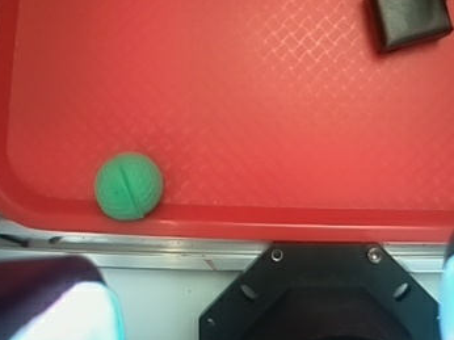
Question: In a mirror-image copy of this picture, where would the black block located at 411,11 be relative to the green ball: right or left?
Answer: Left

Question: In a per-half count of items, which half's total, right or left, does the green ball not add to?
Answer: Right

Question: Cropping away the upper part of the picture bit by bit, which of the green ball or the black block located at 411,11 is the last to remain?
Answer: The green ball

